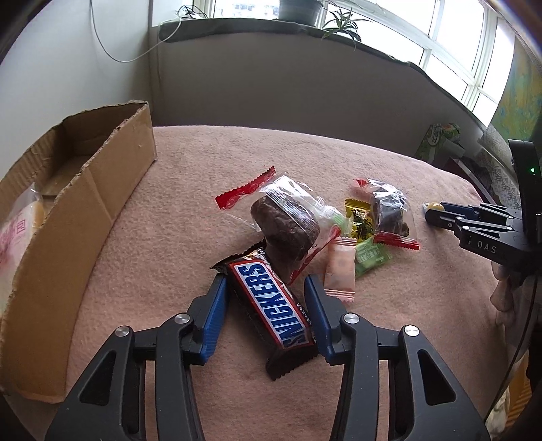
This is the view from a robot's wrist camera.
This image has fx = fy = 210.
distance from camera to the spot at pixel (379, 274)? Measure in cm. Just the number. 14.1
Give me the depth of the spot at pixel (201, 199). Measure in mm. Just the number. 164
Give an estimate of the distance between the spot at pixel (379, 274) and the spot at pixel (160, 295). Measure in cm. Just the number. 15.5
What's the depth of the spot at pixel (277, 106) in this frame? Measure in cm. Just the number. 60.7
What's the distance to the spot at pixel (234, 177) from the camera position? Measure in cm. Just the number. 18.5
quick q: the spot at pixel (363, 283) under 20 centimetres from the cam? yes
